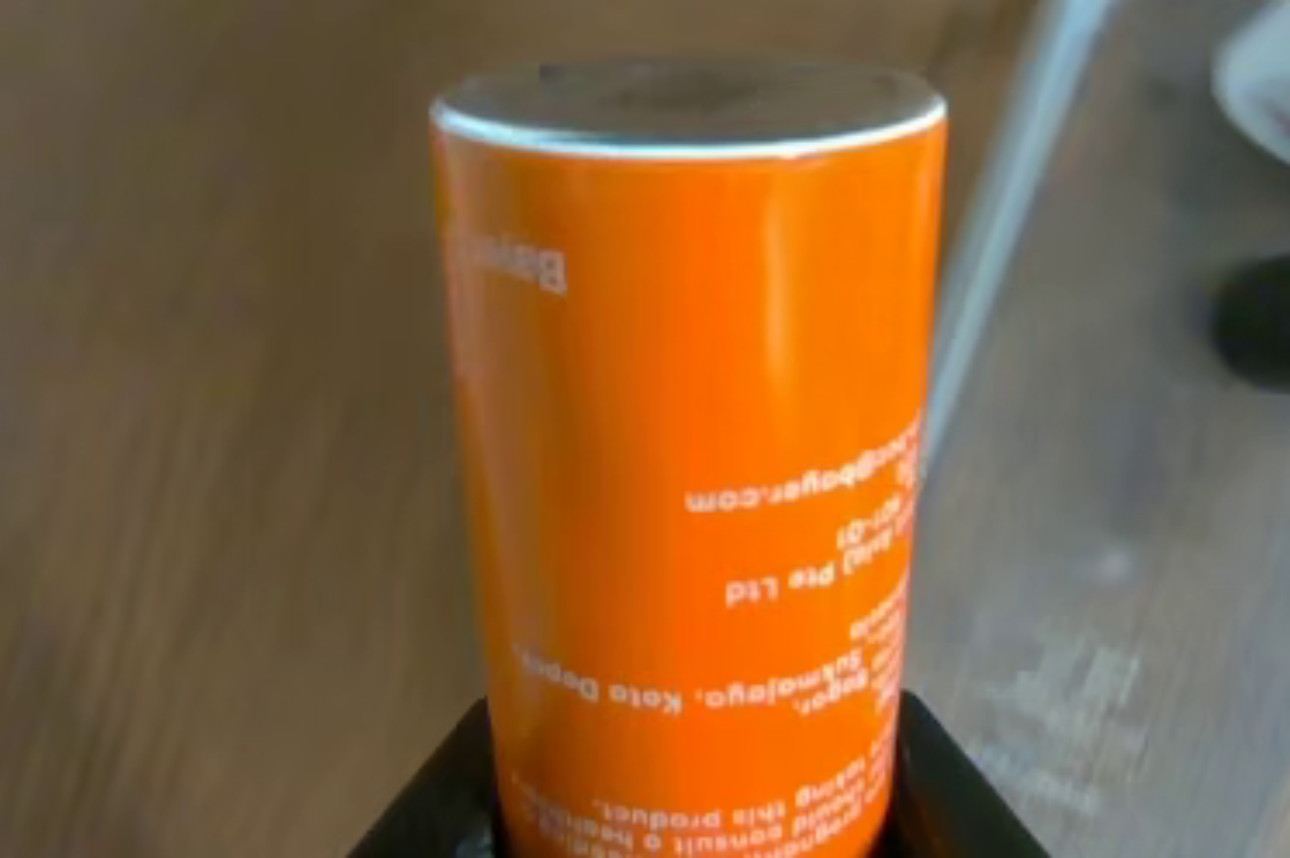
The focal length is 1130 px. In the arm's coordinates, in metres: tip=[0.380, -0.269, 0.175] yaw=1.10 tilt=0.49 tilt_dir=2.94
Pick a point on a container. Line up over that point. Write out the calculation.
Container: at (686, 198)
Going straight down, the gripper lands at: (700, 752)
Error right in the image ≈ 0.005 m
Error up in the image ≈ 0.041 m
Image right, in the arm's axes = (cos(yaw), sin(yaw)) = (cos(1.10), sin(1.10)) = (0.454, 0.891)
Image up, in the arm's axes = (-sin(yaw), cos(yaw)) = (-0.891, 0.454)
Move = error right * image right + error up * image up = 0.005 * (0.454, 0.891) + 0.041 * (-0.891, 0.454) = (-0.034, 0.023) m
New position = tip + move = (0.380, -0.269) + (-0.034, 0.023) = (0.346, -0.246) m
Distance to move = sqrt((-0.034)^2 + 0.023^2) = 0.041 m
Already lined up (within 0.02 m)? 0.041 >= 0.02, so no
